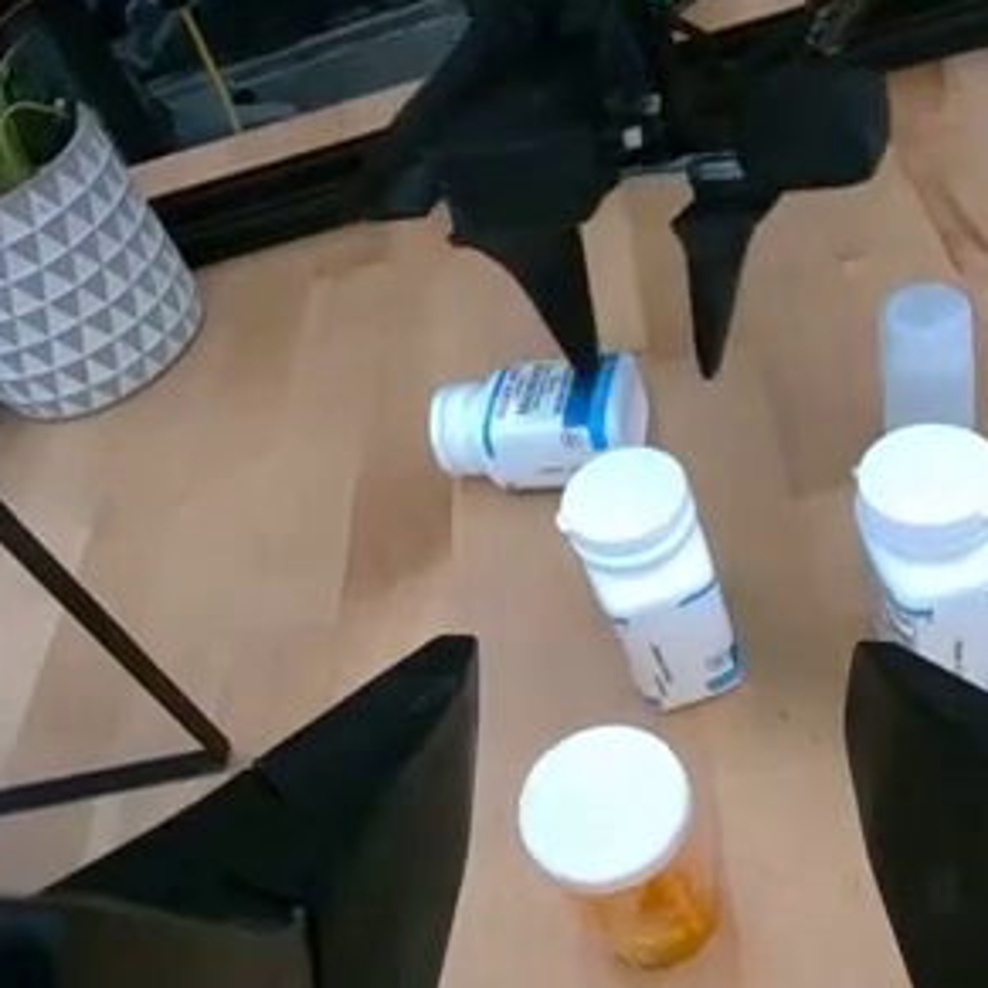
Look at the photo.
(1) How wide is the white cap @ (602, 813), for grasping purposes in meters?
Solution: 0.045 metres
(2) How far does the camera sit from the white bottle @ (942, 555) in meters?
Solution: 0.304 metres
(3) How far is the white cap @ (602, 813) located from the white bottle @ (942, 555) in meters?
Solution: 0.117 metres
